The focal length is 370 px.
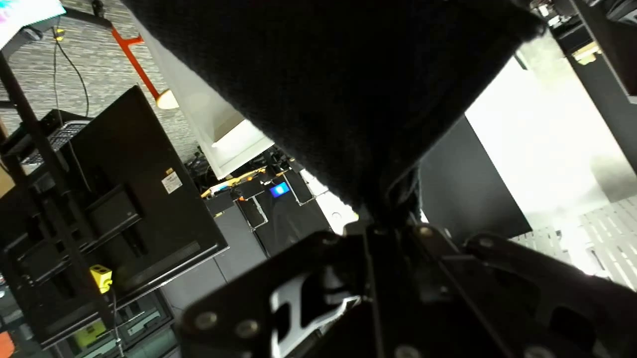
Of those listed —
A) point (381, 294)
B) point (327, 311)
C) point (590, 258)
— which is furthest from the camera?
point (590, 258)

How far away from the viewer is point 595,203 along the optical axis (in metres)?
4.704

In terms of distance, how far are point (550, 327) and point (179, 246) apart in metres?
1.618

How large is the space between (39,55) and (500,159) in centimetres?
487.9

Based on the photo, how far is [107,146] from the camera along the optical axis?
155.4cm

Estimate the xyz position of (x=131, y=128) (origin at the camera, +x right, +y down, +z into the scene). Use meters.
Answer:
(-0.782, -0.214, 1.520)

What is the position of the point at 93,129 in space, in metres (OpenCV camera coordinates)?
(-0.970, -0.214, 1.569)

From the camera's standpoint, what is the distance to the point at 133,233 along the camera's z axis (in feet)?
5.182

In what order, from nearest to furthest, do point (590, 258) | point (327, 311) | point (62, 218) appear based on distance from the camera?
1. point (327, 311)
2. point (62, 218)
3. point (590, 258)

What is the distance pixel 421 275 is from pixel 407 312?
0.036 m

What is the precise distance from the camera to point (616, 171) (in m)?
4.597

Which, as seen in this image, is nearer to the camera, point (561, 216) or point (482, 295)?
point (482, 295)

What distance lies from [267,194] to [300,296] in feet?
17.919

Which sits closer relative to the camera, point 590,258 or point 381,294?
point 381,294

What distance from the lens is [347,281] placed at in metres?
0.123

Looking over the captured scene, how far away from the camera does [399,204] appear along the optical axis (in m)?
0.132

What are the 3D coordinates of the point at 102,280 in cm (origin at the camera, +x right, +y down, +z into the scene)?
(-93.3, 43.5, 157.2)

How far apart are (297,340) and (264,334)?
26 mm

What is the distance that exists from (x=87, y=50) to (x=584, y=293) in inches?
100.96

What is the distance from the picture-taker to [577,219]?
4781 millimetres

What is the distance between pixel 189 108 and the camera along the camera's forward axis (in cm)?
161.7

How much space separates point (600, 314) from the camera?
93 mm

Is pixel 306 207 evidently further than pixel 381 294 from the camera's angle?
Yes
